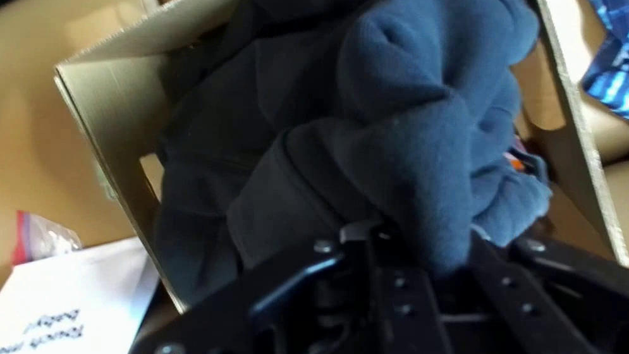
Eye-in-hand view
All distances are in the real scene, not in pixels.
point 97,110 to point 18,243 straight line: 47.6 cm
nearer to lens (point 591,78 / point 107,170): point 107,170
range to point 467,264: 11.7 cm
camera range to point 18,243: 78.4 cm
